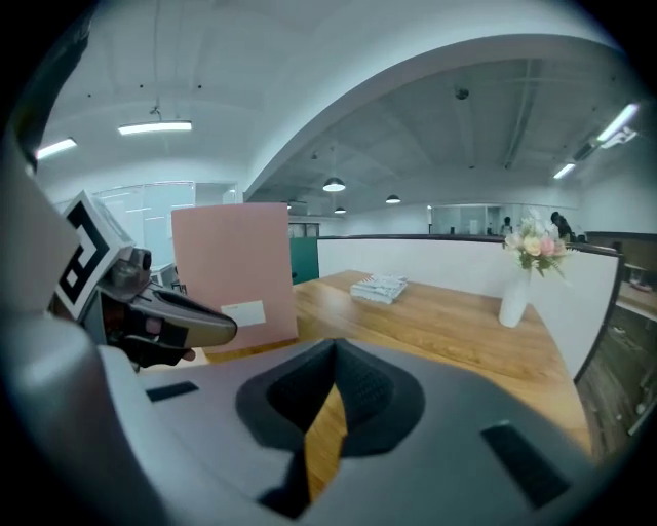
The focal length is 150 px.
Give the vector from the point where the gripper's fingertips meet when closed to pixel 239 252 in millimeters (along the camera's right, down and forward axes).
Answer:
(-181, -69, 170)

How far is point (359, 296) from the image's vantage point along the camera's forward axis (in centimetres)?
60.7

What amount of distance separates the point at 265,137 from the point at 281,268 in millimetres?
2926

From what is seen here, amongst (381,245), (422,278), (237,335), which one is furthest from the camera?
(381,245)

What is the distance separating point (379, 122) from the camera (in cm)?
277.1

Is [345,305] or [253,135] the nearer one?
[345,305]

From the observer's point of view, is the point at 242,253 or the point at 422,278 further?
the point at 422,278

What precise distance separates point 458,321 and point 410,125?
437.9 centimetres

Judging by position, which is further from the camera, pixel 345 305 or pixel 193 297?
pixel 345 305

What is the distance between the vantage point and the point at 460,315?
39.7 centimetres

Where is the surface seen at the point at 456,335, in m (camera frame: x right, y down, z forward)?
(0.312, 0.194, 0.315)

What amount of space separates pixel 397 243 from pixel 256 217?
70.2 centimetres

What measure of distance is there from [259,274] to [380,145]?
194.49 inches

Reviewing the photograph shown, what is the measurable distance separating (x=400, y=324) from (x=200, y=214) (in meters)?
0.542

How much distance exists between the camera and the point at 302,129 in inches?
52.04

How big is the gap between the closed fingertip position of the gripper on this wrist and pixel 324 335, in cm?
30.0

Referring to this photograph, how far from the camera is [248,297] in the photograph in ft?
0.975

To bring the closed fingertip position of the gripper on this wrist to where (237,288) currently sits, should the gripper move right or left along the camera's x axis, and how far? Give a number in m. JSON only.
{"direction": "left", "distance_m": 0.193}

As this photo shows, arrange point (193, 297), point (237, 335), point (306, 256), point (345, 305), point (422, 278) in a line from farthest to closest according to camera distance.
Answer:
1. point (306, 256)
2. point (422, 278)
3. point (345, 305)
4. point (237, 335)
5. point (193, 297)

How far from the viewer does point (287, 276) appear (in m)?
0.331

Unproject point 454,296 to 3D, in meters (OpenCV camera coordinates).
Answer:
(0.492, 0.150, 0.539)

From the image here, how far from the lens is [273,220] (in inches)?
11.72

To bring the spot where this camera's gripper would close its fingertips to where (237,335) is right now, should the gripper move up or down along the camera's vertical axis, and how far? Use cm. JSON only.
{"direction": "down", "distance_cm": 11.7}

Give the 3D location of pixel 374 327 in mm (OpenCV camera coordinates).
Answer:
(107, 185, 400)

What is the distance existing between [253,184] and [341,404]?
344.8 cm

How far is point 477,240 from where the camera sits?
0.507m

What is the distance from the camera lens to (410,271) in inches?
29.87
